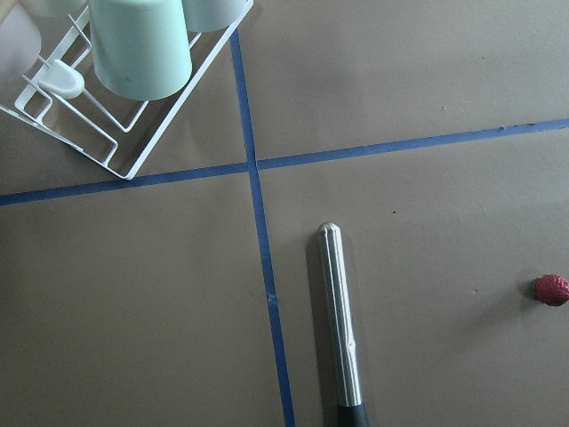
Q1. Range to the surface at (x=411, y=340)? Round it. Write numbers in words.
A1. Forty-one centimetres.

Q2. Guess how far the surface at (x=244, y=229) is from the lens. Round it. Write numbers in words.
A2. Forty-one centimetres.

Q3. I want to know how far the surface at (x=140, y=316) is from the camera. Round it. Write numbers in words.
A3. Forty centimetres.

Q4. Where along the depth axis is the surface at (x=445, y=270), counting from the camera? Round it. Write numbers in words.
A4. Forty-two centimetres.

